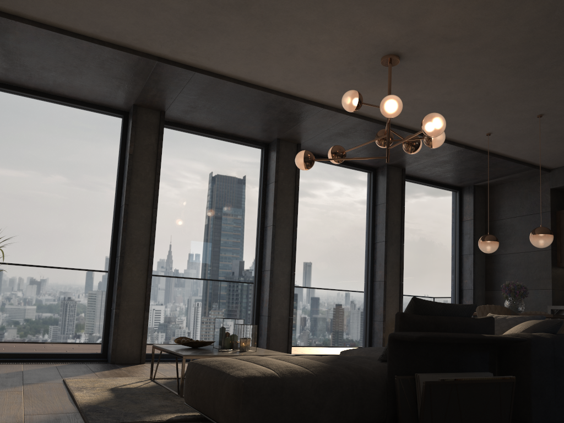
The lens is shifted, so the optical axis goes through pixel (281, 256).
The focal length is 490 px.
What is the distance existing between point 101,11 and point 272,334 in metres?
4.09

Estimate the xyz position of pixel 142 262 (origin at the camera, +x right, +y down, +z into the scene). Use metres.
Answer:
(-1.62, 0.07, 5.66)

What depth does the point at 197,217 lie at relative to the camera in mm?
6300

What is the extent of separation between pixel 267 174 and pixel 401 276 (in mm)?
2585

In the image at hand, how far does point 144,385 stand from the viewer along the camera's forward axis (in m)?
3.88

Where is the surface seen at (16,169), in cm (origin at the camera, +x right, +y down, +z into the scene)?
(-292, -96, 536)

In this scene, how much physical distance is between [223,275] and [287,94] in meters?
2.43

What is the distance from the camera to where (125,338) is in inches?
217

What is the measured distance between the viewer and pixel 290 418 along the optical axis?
7.76 feet

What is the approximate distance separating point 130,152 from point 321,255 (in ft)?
9.94

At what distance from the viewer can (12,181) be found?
17.5 ft

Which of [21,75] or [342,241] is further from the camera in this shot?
[342,241]

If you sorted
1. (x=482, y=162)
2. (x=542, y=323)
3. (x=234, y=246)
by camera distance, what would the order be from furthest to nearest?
(x=482, y=162), (x=234, y=246), (x=542, y=323)

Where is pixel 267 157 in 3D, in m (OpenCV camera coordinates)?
(-0.20, -1.38, 6.81)

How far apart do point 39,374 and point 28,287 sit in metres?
1.34

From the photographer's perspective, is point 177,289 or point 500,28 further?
point 177,289

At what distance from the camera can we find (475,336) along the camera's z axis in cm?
268

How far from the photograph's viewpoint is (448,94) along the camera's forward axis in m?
5.20

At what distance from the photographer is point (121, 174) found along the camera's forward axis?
585 centimetres

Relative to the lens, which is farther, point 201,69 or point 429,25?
point 201,69

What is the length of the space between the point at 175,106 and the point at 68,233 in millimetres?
1933

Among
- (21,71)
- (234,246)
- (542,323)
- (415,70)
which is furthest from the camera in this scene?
(234,246)

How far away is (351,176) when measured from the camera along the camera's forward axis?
7531 mm
